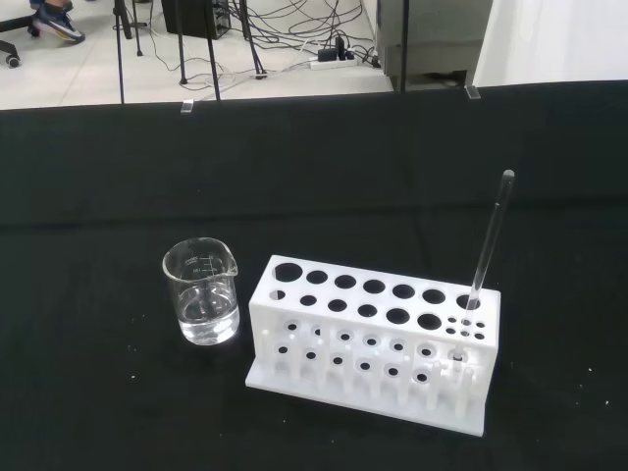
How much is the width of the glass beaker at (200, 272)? 61 mm
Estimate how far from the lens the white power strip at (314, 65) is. 2830 mm
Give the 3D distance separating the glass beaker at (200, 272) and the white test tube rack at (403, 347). 236 mm
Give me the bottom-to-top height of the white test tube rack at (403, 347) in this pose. 90 mm
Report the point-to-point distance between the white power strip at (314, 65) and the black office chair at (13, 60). 1477 mm
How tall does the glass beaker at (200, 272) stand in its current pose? 98 mm
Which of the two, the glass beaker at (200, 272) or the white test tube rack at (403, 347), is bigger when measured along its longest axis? The white test tube rack
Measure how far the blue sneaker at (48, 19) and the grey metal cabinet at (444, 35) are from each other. 2017 mm
